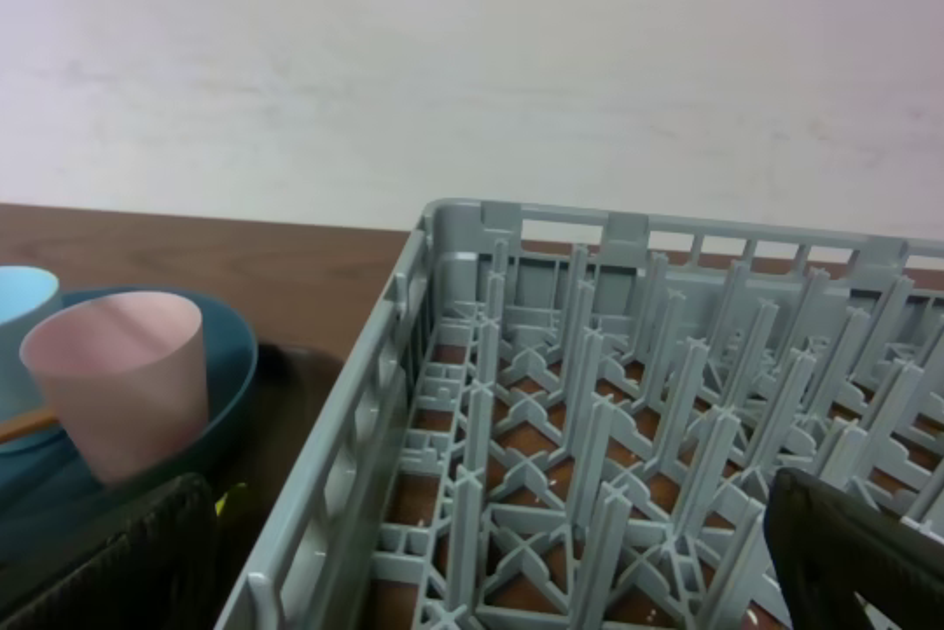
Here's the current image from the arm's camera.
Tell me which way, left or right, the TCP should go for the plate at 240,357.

Left

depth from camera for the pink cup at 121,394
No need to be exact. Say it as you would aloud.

Ten inches

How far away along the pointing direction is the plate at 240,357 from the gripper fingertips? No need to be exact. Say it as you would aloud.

Nine inches

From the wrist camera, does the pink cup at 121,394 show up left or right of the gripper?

Left

